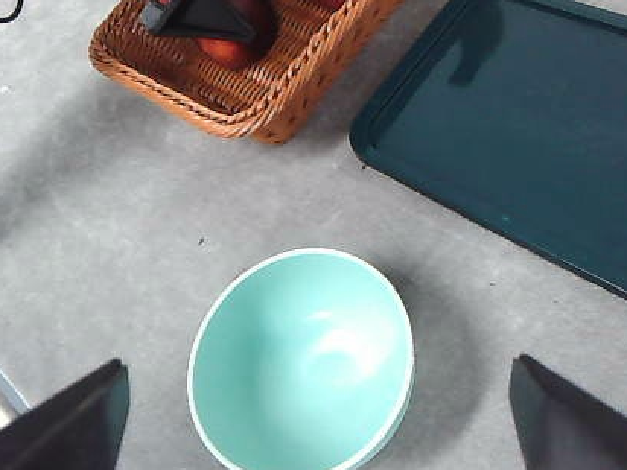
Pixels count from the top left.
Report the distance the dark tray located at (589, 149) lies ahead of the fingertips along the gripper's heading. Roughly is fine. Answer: About 11 in
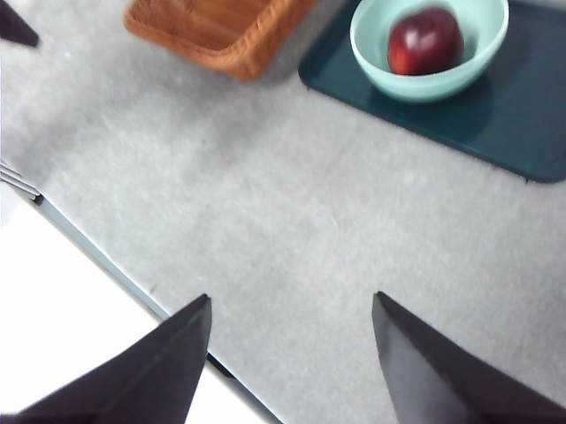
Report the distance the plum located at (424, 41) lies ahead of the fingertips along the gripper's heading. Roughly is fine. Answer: About 9 in
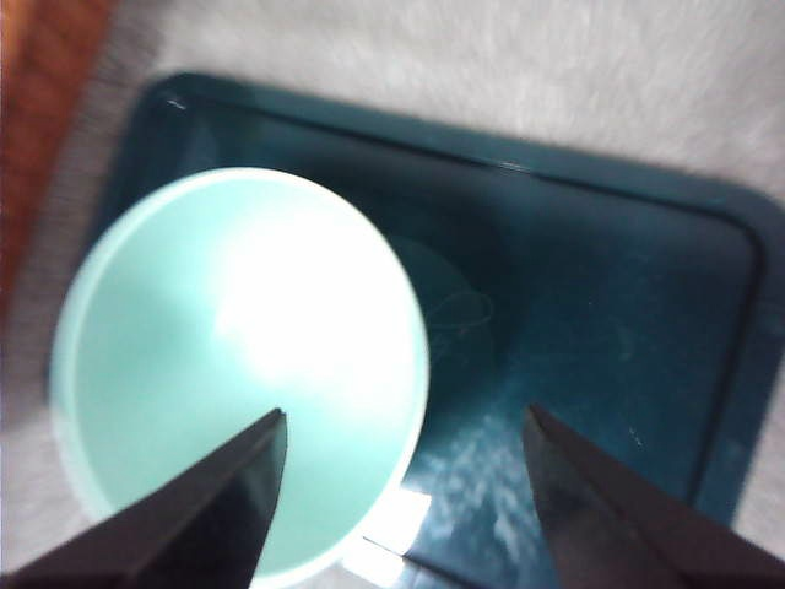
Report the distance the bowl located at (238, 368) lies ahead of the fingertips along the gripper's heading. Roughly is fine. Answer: About 3 in
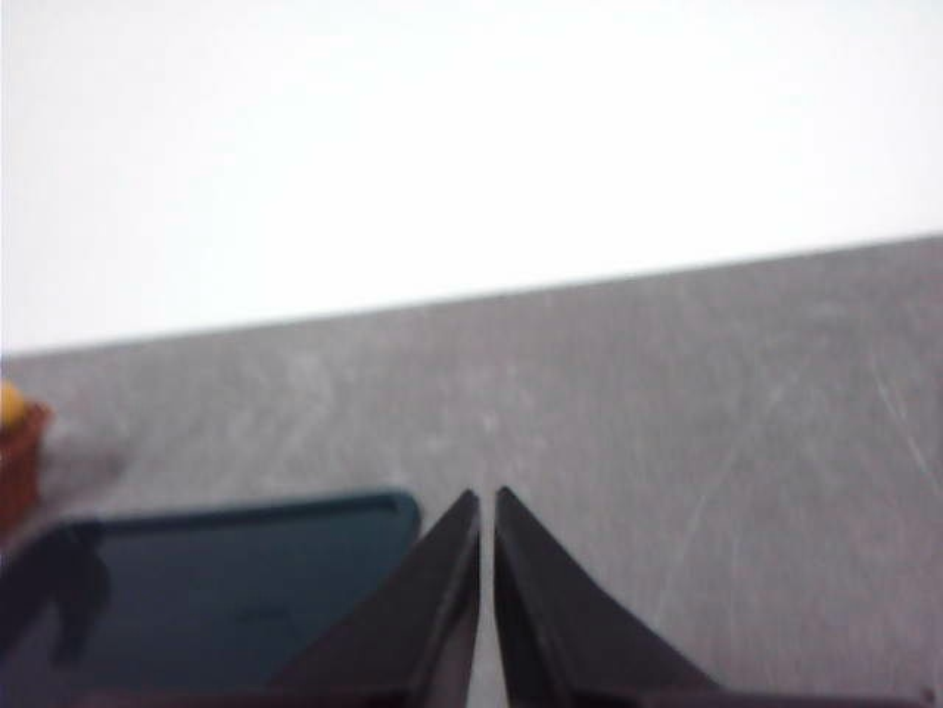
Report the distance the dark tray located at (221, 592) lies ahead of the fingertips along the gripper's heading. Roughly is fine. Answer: About 8 in
